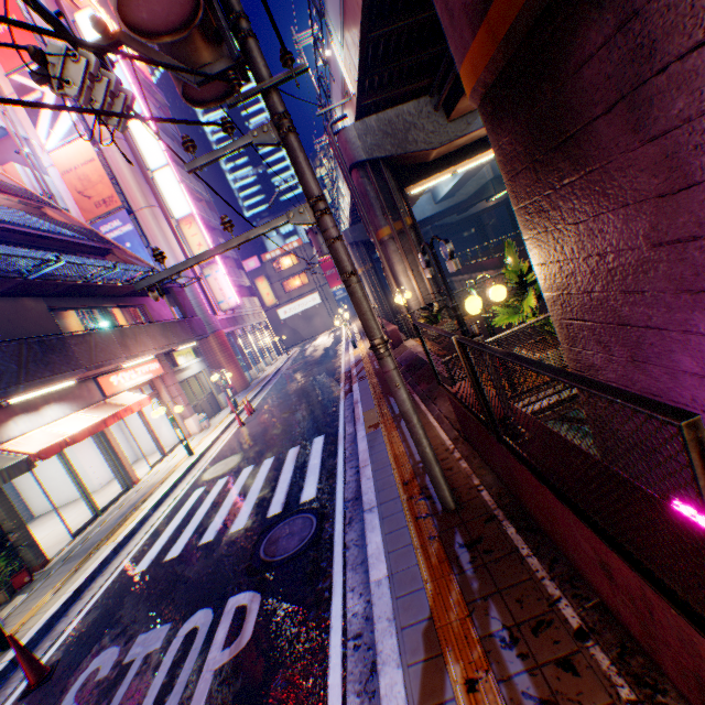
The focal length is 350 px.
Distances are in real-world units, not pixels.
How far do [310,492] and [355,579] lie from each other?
283 cm

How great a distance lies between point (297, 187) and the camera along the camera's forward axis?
239 feet

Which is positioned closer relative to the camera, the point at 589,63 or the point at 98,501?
the point at 589,63

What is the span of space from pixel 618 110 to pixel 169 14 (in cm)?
409

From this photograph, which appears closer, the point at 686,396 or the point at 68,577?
the point at 686,396

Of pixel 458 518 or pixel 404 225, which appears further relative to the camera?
pixel 404 225

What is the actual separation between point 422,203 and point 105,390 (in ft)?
107

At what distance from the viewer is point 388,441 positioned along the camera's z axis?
7352 mm

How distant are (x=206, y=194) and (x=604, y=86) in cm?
4036

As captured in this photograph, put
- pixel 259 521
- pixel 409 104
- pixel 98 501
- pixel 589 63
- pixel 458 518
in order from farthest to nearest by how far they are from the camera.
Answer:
pixel 409 104
pixel 98 501
pixel 259 521
pixel 458 518
pixel 589 63

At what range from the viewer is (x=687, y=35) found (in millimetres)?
2170

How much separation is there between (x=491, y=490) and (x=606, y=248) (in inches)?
123

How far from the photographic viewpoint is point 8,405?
30.2ft

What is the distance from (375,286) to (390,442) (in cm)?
3163

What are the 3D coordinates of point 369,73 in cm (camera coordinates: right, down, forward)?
(56, -923, 1166)

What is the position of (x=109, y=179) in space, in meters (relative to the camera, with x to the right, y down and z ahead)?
(-14.93, -10.67, 21.67)

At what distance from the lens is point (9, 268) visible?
908 centimetres

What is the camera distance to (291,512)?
6.71 meters

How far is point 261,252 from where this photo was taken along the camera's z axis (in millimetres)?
74750

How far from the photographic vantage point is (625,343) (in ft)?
12.4

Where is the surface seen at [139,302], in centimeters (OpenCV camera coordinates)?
(-1056, -248, 1747)

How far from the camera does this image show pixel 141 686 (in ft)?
14.1

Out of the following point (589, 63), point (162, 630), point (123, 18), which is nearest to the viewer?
point (589, 63)
